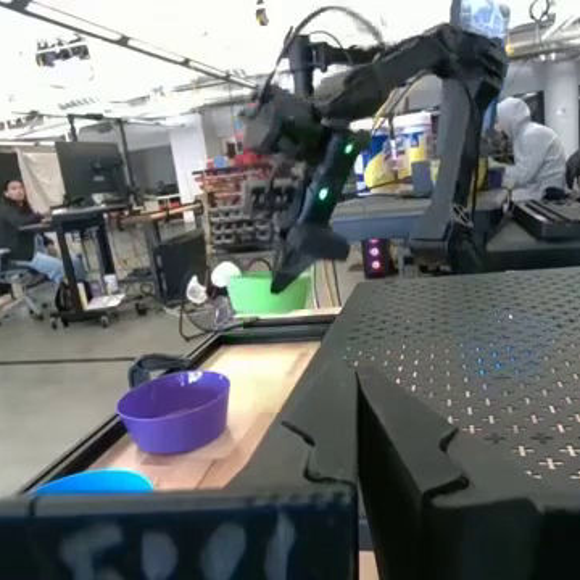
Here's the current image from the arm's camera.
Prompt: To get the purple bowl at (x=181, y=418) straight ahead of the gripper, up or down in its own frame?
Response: down

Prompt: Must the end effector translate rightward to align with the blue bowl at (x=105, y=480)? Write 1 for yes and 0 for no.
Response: 0

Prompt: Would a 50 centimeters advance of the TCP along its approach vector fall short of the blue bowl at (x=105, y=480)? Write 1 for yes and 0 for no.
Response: 0

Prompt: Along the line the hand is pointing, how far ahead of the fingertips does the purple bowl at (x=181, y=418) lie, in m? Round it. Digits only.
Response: 0.29

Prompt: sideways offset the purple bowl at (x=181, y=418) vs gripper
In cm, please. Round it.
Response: 13 to the left

